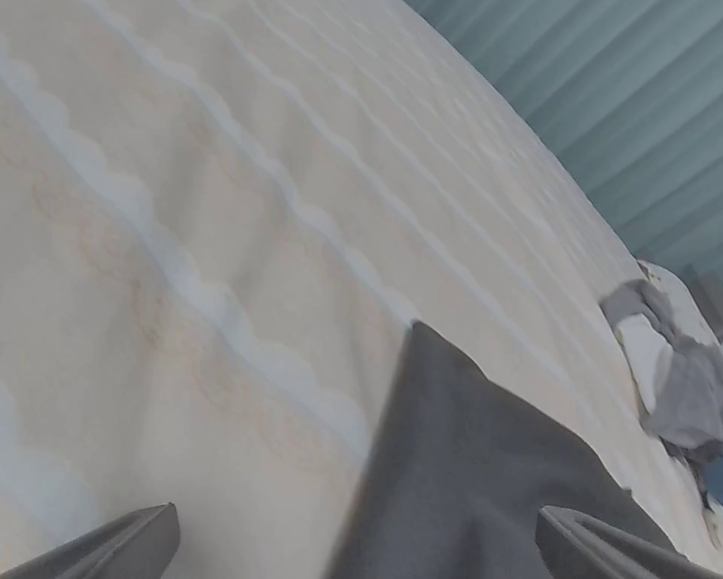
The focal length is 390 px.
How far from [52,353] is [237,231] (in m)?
0.084

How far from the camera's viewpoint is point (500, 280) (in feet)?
0.937

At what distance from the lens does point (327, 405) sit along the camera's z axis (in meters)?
0.133

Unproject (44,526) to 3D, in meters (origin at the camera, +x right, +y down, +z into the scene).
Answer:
(-0.071, 0.051, 0.062)

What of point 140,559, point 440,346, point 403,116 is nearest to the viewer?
point 140,559

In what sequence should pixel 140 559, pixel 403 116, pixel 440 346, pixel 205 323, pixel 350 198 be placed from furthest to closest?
1. pixel 403 116
2. pixel 350 198
3. pixel 440 346
4. pixel 205 323
5. pixel 140 559

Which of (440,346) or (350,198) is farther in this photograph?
(350,198)

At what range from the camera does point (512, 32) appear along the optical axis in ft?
4.167

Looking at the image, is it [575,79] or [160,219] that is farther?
[575,79]

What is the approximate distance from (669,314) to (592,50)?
48.57 inches

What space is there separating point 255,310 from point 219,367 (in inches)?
1.08

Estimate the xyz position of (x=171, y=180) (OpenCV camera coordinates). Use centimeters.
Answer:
(-7.5, -4.4, 14.4)

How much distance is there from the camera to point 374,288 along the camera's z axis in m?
0.186

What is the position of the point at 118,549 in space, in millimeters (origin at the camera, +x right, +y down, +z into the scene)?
(-47, 49, 58)

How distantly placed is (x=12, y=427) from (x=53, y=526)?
25 mm

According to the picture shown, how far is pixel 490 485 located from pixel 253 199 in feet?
0.514

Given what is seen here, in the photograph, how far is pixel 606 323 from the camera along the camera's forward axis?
0.417m

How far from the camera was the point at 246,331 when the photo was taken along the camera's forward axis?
0.129 meters

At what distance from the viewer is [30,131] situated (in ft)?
0.369

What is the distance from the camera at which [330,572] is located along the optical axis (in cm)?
9.8

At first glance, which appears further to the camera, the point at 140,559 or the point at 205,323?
the point at 205,323

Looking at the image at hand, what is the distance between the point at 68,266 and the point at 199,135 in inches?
3.69

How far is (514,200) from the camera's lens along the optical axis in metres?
0.436
